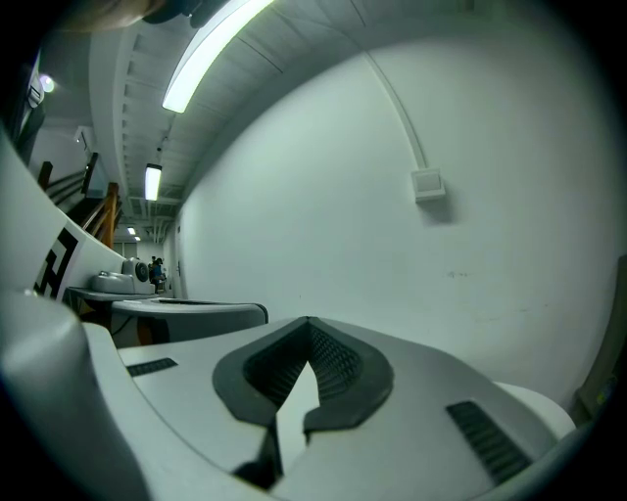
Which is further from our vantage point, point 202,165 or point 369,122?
point 202,165

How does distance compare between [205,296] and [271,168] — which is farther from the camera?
[205,296]

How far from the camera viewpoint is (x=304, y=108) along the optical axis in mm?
627

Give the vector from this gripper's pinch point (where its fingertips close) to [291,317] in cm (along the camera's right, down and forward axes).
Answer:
(-9.1, 30.2, 59.0)

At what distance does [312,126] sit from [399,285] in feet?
2.548

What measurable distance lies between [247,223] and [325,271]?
2.016ft

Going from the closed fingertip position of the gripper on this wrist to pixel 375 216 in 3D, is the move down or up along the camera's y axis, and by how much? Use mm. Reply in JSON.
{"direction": "up", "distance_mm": 153}

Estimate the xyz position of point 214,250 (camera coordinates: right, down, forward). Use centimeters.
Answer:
(-90.9, 3.2, 124.9)

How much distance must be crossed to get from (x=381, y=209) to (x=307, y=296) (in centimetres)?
46.5

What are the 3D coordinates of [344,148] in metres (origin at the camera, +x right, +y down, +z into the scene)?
(0.132, -0.391, 0.519)

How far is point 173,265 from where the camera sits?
2901 millimetres

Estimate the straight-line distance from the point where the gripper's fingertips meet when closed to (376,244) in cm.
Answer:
43.3

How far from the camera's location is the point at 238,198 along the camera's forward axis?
3.181 feet

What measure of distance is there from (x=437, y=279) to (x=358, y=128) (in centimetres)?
60.9

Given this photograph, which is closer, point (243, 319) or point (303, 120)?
point (243, 319)

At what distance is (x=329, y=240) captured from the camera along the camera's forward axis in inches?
22.49

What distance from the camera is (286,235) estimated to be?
2.304ft

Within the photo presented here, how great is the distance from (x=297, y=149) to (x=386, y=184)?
47.1 centimetres

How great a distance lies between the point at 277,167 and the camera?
735mm

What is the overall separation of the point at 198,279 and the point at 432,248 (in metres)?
2.237

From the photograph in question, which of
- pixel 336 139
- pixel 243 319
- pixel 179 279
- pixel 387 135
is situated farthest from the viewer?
pixel 179 279

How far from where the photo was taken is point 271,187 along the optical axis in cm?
76.0

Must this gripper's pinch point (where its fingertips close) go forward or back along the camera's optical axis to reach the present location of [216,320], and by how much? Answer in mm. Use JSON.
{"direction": "back", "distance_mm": 31}

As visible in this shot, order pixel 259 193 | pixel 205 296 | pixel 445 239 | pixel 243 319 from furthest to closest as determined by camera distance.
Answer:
pixel 205 296 → pixel 259 193 → pixel 445 239 → pixel 243 319

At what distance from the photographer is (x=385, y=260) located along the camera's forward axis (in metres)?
0.455

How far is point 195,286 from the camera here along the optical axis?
1.738 metres

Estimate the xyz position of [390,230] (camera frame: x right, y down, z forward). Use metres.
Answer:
(0.255, -0.052, 0.444)
